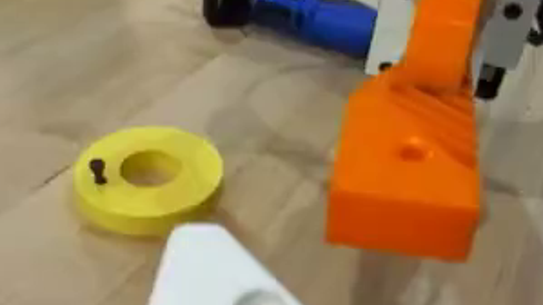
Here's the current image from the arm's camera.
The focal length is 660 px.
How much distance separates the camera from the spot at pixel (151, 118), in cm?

48.9cm

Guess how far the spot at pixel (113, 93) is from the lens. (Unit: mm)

513mm

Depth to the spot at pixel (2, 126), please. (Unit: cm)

47.2cm

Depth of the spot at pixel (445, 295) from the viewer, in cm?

36.5cm

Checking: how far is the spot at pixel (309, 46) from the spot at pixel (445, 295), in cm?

29.6cm

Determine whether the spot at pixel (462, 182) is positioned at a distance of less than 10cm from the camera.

no

